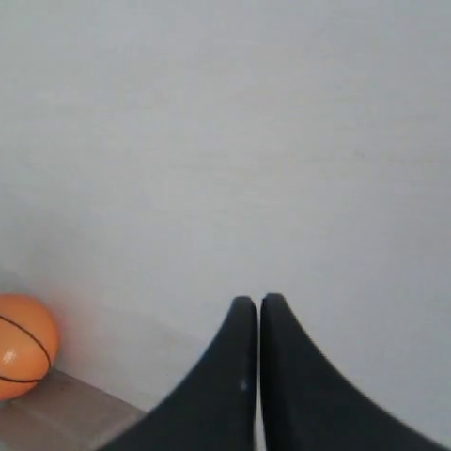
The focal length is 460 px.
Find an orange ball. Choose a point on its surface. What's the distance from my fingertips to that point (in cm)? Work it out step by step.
Where the fingertips would meet: at (263, 337), depth: about 12.0 cm
Orange ball: at (5, 349), depth: about 25.2 cm
Forward = object depth - fingertip depth = 25.2 - 12.0 = 13.2 cm
Right of the fingertips: about -13.7 cm
Down from the fingertips: about 4.3 cm
Distance = sqrt(forward^2 + right^2 + down^2) = sqrt(13.2^2 + (-13.7)^2 + 4.3^2) = 19.5 cm
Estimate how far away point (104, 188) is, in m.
0.284
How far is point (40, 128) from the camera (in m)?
0.311
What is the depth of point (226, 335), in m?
0.094
